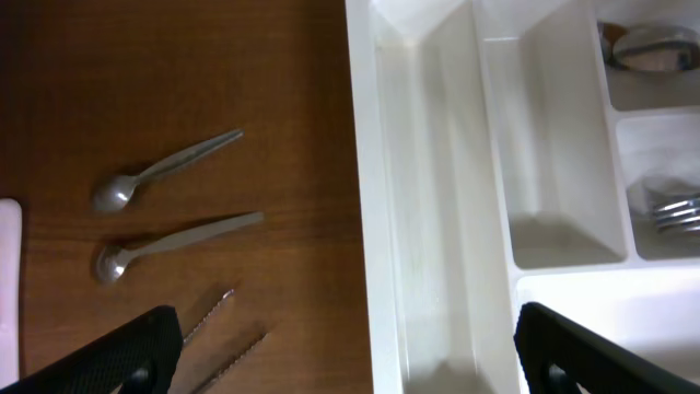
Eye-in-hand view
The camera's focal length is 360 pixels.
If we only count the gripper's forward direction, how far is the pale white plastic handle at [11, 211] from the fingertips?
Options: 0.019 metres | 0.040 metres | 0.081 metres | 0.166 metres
0.166 metres
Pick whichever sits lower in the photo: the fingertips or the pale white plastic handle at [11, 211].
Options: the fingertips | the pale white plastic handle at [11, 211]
the fingertips
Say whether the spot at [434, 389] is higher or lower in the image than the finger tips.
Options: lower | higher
lower
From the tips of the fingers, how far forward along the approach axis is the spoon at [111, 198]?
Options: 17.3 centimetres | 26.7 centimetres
17.3 centimetres
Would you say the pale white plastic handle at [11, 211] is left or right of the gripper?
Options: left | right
left
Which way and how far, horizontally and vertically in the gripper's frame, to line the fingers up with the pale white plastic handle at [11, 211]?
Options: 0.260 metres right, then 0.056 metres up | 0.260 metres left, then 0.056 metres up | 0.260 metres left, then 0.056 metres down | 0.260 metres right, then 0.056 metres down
0.260 metres left, then 0.056 metres down
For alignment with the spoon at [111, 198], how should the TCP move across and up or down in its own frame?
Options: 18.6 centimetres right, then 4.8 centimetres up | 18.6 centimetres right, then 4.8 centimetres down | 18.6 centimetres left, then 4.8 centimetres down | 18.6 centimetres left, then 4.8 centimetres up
18.6 centimetres left, then 4.8 centimetres down
